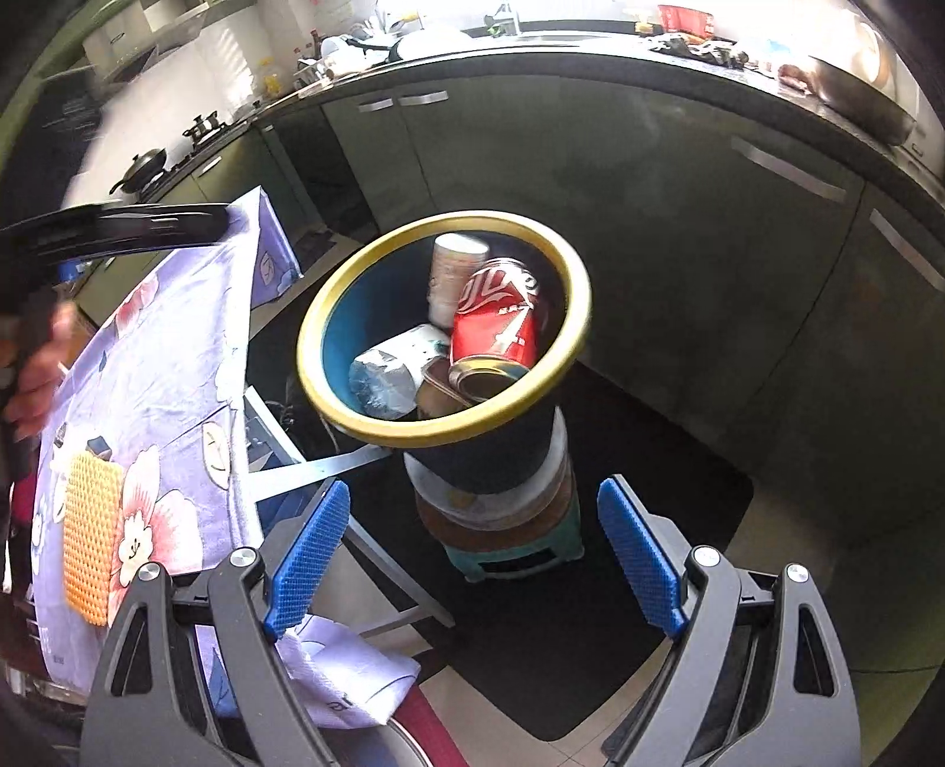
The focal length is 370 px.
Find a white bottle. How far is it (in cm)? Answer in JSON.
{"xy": [451, 277], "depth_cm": 31.2}
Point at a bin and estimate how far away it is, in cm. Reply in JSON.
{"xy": [414, 433], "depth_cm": 20.9}
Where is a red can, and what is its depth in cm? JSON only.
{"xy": [499, 315], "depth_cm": 26.7}
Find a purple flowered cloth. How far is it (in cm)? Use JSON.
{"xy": [172, 355], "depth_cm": 25.7}
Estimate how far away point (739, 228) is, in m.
0.327
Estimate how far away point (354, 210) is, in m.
1.216
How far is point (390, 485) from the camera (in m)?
0.903
